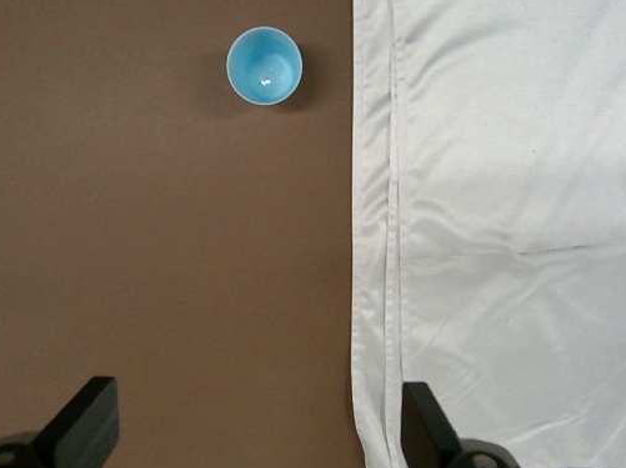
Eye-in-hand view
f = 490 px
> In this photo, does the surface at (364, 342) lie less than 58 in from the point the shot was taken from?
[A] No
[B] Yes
B
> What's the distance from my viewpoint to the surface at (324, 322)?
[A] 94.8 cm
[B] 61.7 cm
B
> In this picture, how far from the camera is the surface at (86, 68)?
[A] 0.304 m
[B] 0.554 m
B
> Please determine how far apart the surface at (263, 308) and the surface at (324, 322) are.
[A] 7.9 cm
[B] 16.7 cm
A
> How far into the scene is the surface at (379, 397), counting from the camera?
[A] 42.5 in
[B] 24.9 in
B
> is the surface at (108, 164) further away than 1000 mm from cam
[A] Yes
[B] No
B
